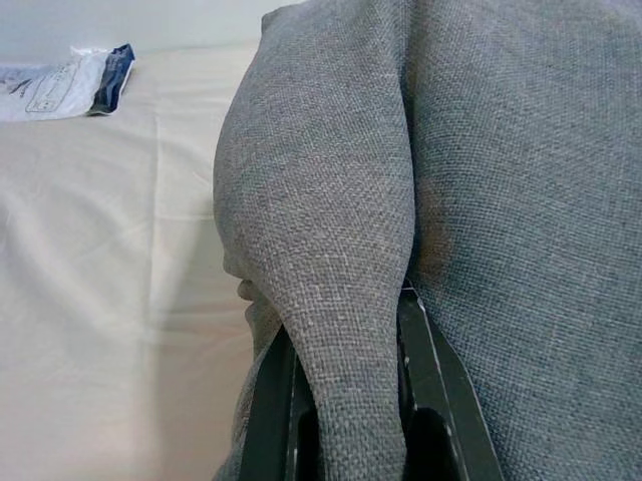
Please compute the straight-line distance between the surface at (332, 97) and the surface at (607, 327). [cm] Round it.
8 cm.
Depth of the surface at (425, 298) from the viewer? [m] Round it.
0.09 m.
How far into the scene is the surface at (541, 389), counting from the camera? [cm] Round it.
8 cm.
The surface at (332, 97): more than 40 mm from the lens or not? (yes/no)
Yes.
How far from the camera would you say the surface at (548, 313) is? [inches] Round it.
3 in.
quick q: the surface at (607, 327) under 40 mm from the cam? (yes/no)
No.
